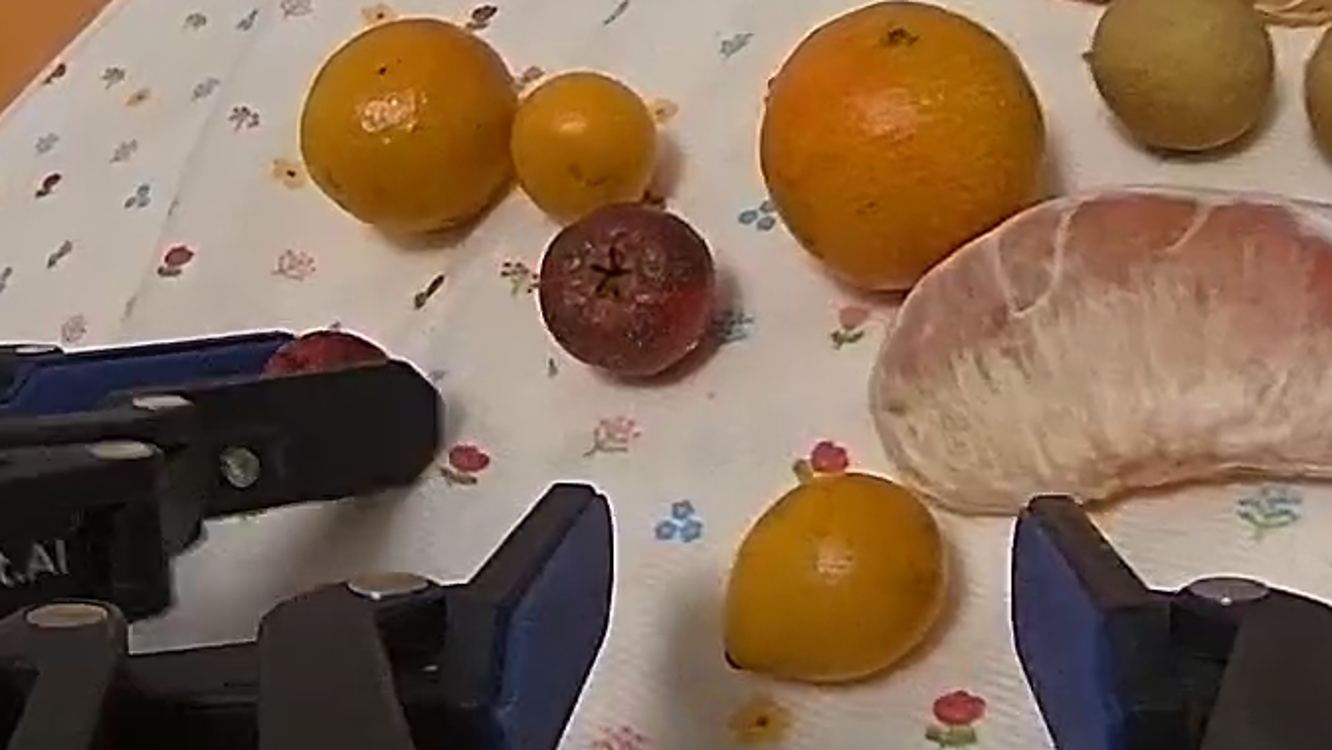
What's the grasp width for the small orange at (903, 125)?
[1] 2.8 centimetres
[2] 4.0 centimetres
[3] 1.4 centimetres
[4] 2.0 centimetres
2
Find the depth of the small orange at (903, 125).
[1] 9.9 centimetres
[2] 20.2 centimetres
2
